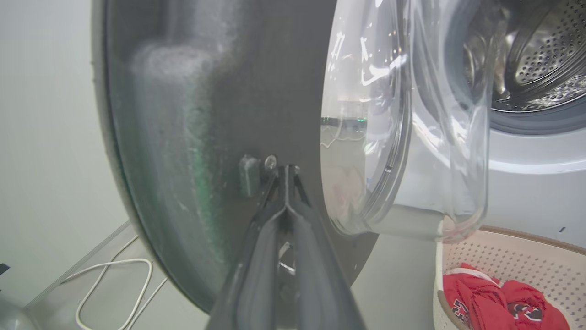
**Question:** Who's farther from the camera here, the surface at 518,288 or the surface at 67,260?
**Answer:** the surface at 67,260

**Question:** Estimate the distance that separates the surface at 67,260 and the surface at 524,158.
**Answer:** 46.8 in

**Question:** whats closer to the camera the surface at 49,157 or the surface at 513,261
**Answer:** the surface at 513,261

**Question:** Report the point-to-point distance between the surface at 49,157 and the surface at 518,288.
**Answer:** 46.3 in

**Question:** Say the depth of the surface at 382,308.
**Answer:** 19.9 in

